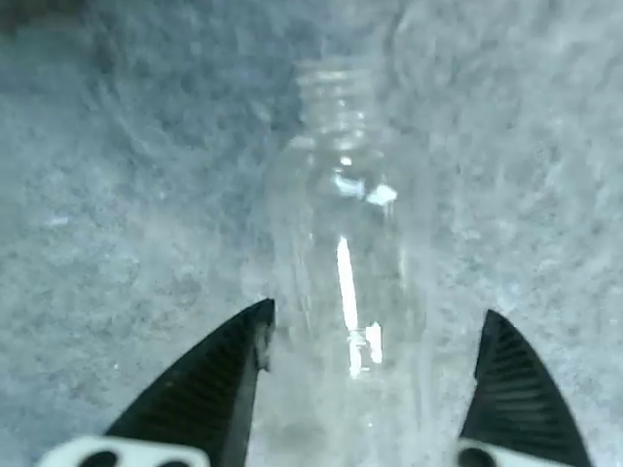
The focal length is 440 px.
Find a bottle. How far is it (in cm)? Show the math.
Location: (351, 305)
Edges: (275, 269), (416, 258)
Apparent size = sqrt((416 - 275)^2 + (269 - 258)^2) = 141 px
Actual size: about 4.5 cm
Depth = focal length * actual size / apparent size = 440 * 4.5 / 141 = 14.0 cm
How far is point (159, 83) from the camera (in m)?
0.120
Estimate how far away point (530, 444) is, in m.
0.076
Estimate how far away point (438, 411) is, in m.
0.166
